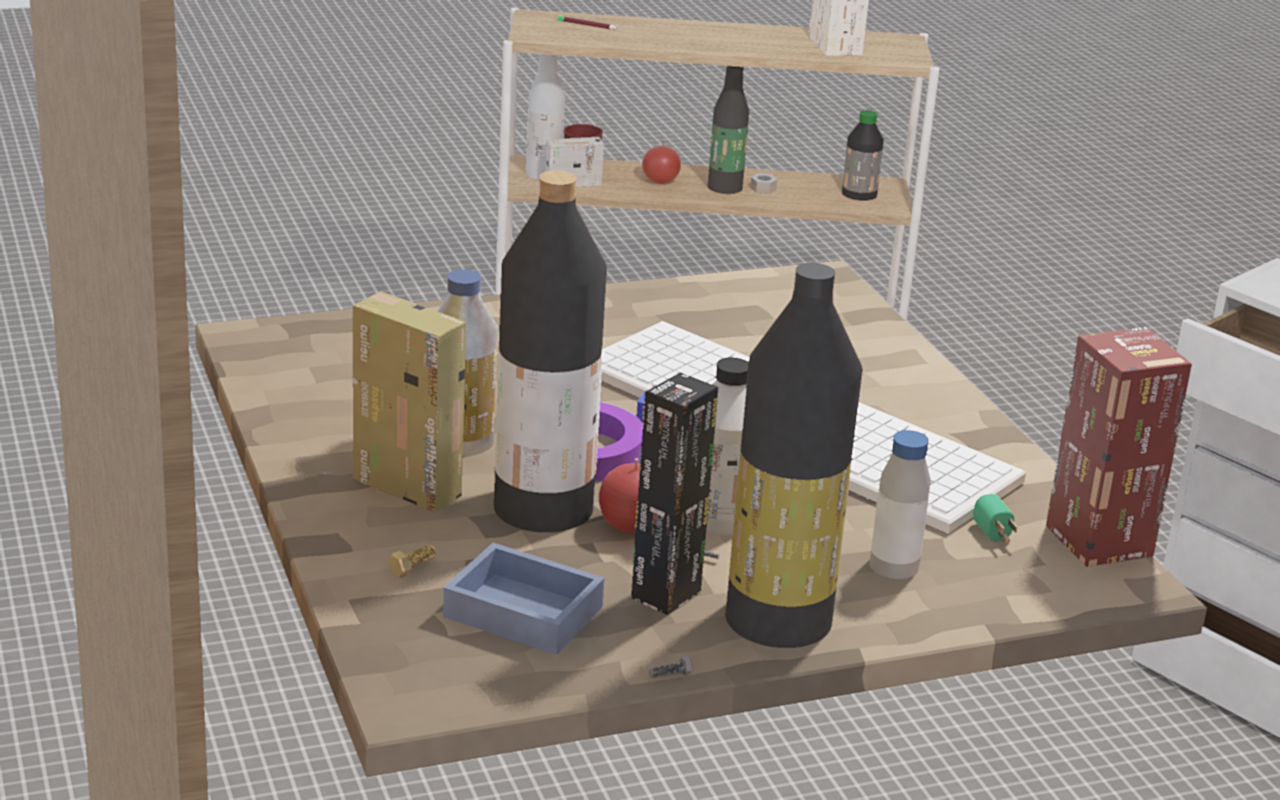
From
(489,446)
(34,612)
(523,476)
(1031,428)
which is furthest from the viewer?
(1031,428)

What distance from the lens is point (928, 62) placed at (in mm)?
3451

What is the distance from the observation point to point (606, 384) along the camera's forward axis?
2.104m

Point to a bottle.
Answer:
(794, 470)

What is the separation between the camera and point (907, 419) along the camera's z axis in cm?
207.6

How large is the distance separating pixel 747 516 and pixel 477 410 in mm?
360

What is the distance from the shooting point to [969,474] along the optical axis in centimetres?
195.1

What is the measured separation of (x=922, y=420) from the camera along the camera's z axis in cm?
207.6

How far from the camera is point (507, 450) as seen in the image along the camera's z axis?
1.829 meters

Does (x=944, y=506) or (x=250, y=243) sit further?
(x=250, y=243)

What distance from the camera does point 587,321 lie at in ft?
5.806

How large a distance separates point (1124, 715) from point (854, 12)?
3.860ft

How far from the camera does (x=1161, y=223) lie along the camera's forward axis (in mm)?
4989

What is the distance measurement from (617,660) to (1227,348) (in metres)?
1.584

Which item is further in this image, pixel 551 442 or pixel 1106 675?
pixel 1106 675

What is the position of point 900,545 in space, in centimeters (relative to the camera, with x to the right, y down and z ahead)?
(21.9, 12.2, 180.2)

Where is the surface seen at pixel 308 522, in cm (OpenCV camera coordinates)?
(-28.5, 10.5, 184.3)

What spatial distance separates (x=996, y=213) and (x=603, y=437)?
3133 mm
